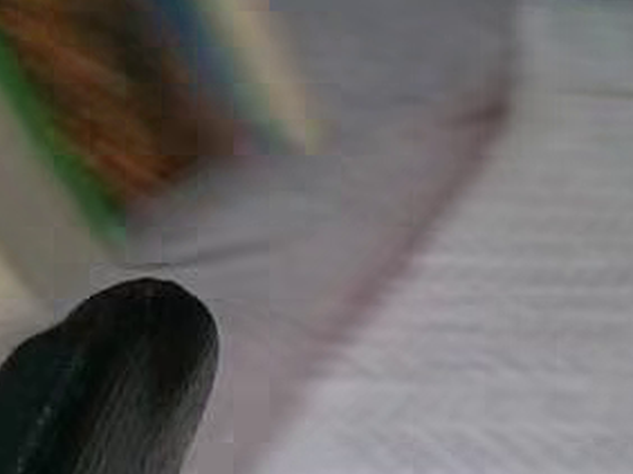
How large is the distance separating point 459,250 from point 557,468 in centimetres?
21.8

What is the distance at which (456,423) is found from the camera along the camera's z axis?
1.665 feet

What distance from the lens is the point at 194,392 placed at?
10.4 cm

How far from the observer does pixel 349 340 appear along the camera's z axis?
0.566 m

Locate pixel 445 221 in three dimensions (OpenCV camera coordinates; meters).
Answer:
(0.099, -0.011, 0.693)

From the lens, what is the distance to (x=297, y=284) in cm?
57.8

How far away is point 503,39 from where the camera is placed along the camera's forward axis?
3.013 feet

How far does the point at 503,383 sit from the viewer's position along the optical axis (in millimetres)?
536

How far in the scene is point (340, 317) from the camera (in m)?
0.564

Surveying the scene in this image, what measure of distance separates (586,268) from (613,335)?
0.257 feet

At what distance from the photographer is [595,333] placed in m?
0.573

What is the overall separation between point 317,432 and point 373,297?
0.400 ft

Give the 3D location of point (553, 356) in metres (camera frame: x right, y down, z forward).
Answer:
(0.147, 0.075, 0.555)

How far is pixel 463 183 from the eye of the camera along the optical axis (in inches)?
29.10

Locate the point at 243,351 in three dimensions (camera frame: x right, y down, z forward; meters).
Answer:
(-0.041, 0.066, 0.521)
